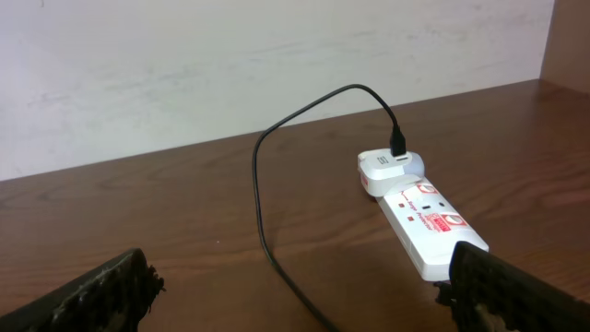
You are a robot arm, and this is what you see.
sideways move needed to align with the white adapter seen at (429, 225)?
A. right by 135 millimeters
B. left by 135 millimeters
A
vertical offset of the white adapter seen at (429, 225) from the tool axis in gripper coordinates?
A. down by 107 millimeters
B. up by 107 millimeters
A
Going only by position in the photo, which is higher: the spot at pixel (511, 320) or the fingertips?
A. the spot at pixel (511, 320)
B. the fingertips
B
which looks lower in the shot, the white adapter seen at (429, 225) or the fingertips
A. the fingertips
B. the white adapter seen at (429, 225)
A
